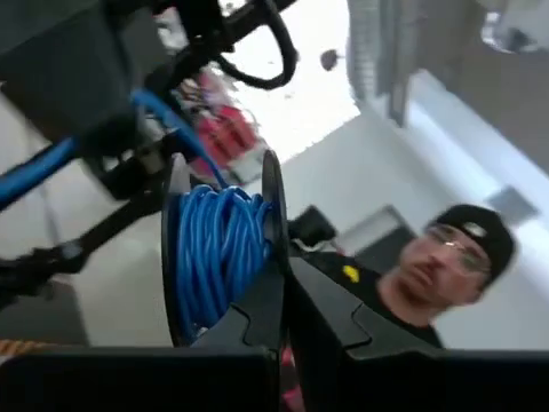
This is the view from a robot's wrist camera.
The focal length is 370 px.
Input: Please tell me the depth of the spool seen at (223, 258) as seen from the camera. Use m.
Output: It's about 0.11 m away.
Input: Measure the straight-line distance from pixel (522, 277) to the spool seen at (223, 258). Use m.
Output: approx 3.59 m
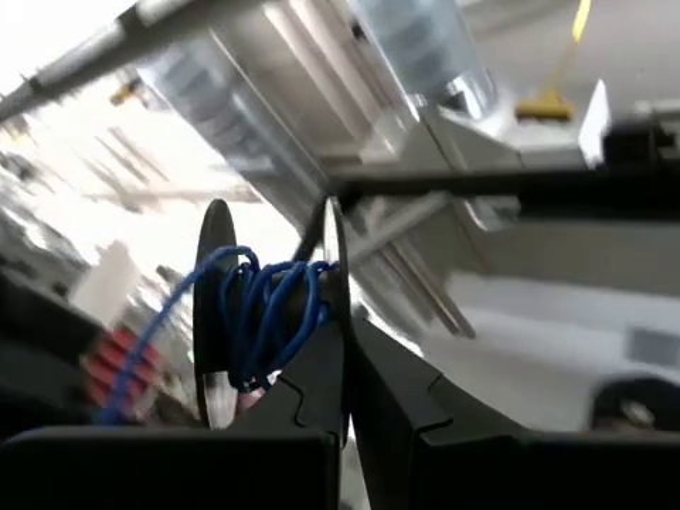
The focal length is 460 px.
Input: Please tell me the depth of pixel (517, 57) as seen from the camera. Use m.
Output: It's about 2.06 m away.
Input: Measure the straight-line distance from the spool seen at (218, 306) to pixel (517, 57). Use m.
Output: approx 2.27 m
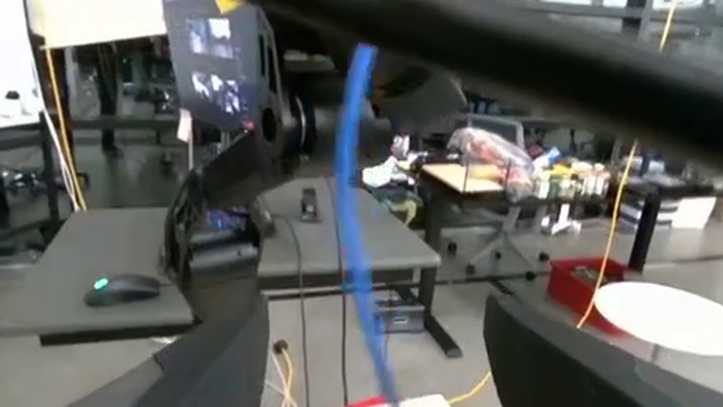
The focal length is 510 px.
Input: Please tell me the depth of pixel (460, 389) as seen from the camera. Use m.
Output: It's about 2.16 m away.
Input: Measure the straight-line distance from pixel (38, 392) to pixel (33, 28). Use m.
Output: approx 1.91 m
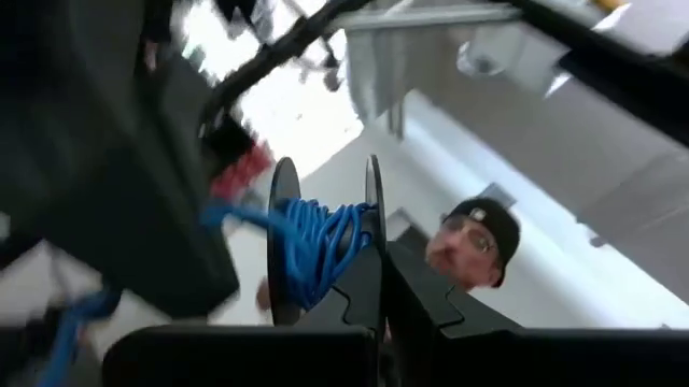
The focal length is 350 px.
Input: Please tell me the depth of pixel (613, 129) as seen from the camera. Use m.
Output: It's about 2.25 m away.
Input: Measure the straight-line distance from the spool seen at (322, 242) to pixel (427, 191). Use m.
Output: approx 3.50 m
